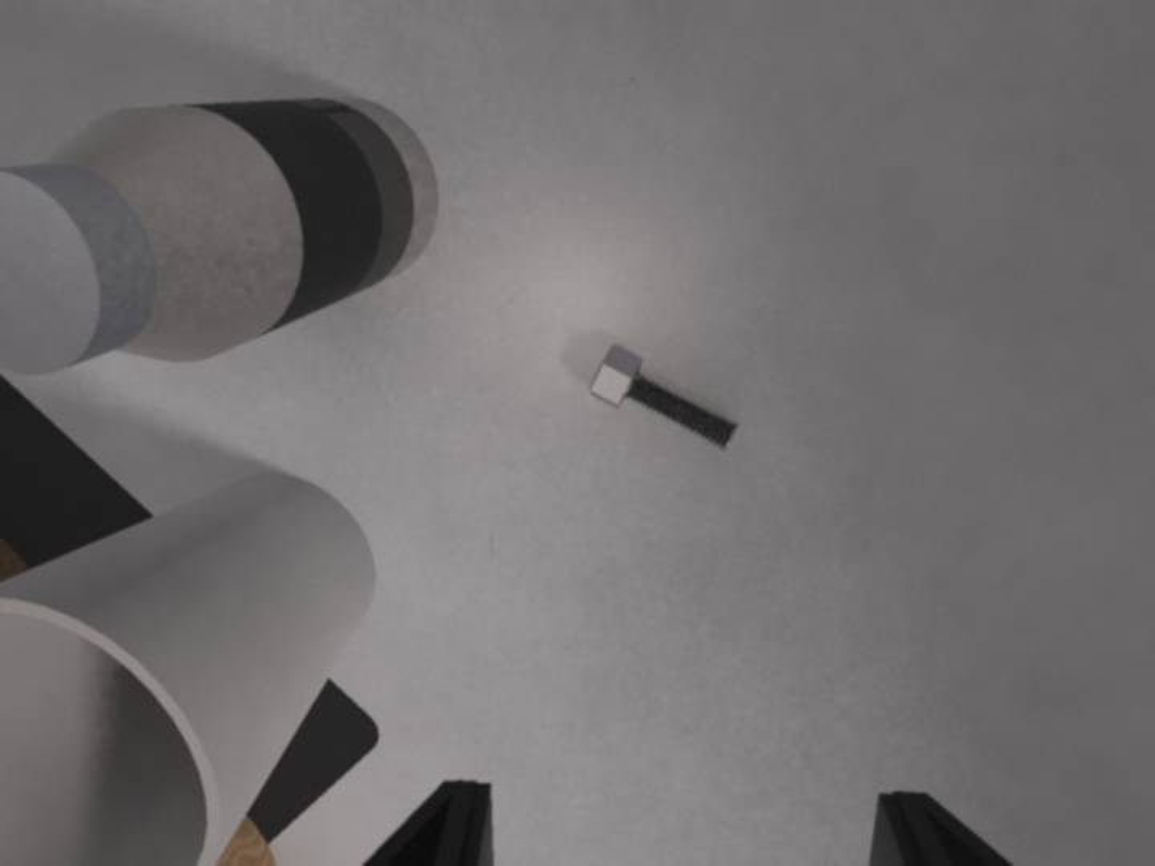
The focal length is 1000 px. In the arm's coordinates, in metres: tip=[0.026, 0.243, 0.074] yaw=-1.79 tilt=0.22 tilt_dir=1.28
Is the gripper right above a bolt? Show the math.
Bolt: at (660, 400)
Where the gripper would land: (766, 458)
Error right in the picture ≈ -0.025 m
Error up in the picture ≈ 0.015 m
Picture right, in the arm's axes = (cos(yaw), sin(yaw)) = (cos(-1.79), sin(-1.79)) = (-0.217, -0.976)
Picture up, in the arm's axes = (-sin(yaw), cos(yaw)) = (0.976, -0.217)
Move = error right * picture right + error up * picture up = -0.025 * (-0.217, -0.976) + 0.015 * (0.976, -0.217) = (0.020, 0.021) m
Target = tip + move = (0.026, 0.243) + (0.020, 0.021) = (0.046, 0.264) m
Length of the move = sqrt(0.020^2 + 0.021^2) = 0.029 m
Lined up (within 0.02 m)? 0.029 >= 0.02, so no
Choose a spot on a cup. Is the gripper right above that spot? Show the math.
Cup: at (206, 643)
Where the gripper would land: (766, 458)
Error right in the picture ≈ -0.104 m
Error up in the picture ≈ -0.021 m
Picture right, in the arm's axes = (cos(yaw), sin(yaw)) = (cos(-1.79), sin(-1.79)) = (-0.217, -0.976)
Picture up, in the arm's axes = (-sin(yaw), cos(yaw)) = (0.976, -0.217)
Move = error right * picture right + error up * picture up = -0.104 * (-0.217, -0.976) + (-0.021) * (0.976, -0.217) = (0.002, 0.106) m
Target = tip + move = (0.026, 0.243) + (0.002, 0.106) = (0.028, 0.349) m
Length of the move = sqrt(0.002^2 + 0.106^2) = 0.106 m
Lined up (within 0.02 m)? 0.106 >= 0.02, so no
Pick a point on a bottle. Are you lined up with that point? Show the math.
Bottle: at (204, 226)
Where the gripper would land: (766, 458)
Error right in the picture ≈ -0.087 m
Error up in the picture ≈ 0.064 m
Picture right, in the arm's axes = (cos(yaw), sin(yaw)) = (cos(-1.79), sin(-1.79)) = (-0.217, -0.976)
Picture up, in the arm's axes = (-sin(yaw), cos(yaw)) = (0.976, -0.217)
Move = error right * picture right + error up * picture up = -0.087 * (-0.217, -0.976) + 0.064 * (0.976, -0.217) = (0.081, 0.071) m
Target = tip + move = (0.026, 0.243) + (0.081, 0.071) = (0.107, 0.314) m
Length of the move = sqrt(0.081^2 + 0.071^2) = 0.108 m
Lined up (within 0.02 m)? 0.108 >= 0.02, so no
